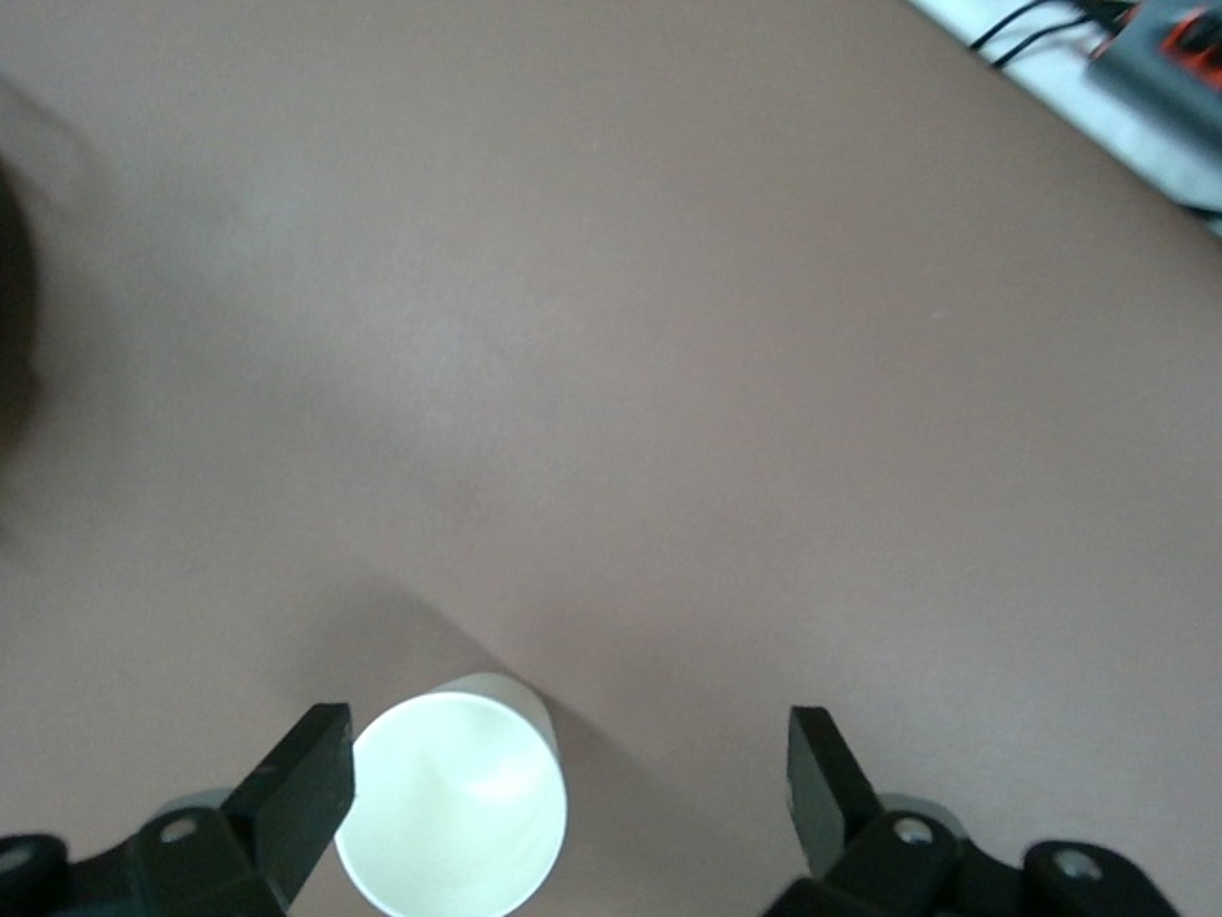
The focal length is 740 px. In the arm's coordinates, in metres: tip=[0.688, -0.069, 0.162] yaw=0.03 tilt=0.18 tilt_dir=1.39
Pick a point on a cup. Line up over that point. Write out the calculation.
Cup: at (451, 831)
Going straight down, the gripper lands at: (581, 641)
Gap right in the picture ≈ -0.047 m
Gap up in the picture ≈ -0.058 m
Picture right, in the arm's axes = (cos(yaw), sin(yaw)) = (cos(0.03), sin(0.03)) = (1.000, 0.030)
Picture up, in the arm's axes = (-sin(yaw), cos(yaw)) = (-0.030, 1.000)
Move = gap right × picture right + gap up × picture up = -0.047 × (1.000, 0.030) + (-0.058) × (-0.030, 1.000) = (-0.045, -0.059) m
Goal = tip + move = (0.688, -0.069) + (-0.045, -0.059) = (0.643, -0.128) m
Distance to move = √((-0.045)² + (-0.059)²) = 0.074 m
Already lined up (within 0.02 m)? 0.074 ≥ 0.02, so no
